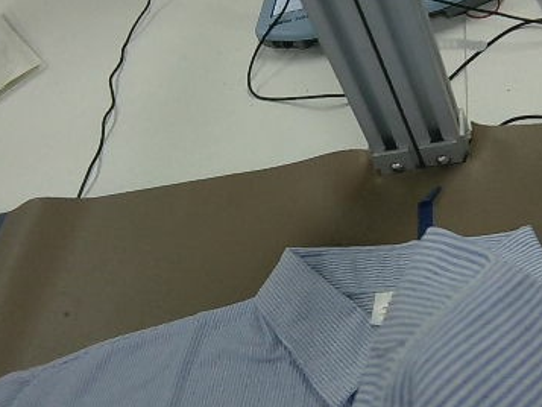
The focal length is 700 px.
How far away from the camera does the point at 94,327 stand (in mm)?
528

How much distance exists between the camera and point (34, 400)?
1.660 feet

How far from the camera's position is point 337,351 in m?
0.426

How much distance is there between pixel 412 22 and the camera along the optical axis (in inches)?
15.42

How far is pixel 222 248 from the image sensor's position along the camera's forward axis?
524mm

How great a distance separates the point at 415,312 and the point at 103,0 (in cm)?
103.6

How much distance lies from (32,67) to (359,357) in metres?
0.815

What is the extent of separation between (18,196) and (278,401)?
0.553 meters

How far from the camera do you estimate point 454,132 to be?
1.486 ft

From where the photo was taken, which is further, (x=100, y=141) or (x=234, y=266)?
(x=100, y=141)

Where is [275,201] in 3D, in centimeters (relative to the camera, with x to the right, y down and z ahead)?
(0.4, -0.2, 53.1)

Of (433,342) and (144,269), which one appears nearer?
(433,342)

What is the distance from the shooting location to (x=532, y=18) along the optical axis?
2.260 feet

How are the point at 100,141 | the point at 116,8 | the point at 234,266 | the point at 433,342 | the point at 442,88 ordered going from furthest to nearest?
the point at 116,8 > the point at 100,141 > the point at 234,266 > the point at 442,88 > the point at 433,342

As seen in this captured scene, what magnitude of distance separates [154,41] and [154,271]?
52.2 centimetres

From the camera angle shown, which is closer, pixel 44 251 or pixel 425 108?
pixel 425 108

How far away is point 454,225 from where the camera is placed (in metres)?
0.447

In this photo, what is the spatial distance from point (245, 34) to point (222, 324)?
51.2 cm

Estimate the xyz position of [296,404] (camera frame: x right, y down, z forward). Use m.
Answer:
(0.016, 0.118, 0.419)

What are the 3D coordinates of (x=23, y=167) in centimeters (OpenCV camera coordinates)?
(-30.8, -4.6, 90.8)

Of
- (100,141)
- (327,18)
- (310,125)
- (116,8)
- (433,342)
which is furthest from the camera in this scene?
(116,8)

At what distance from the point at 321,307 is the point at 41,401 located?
0.678 feet

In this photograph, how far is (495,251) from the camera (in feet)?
1.331
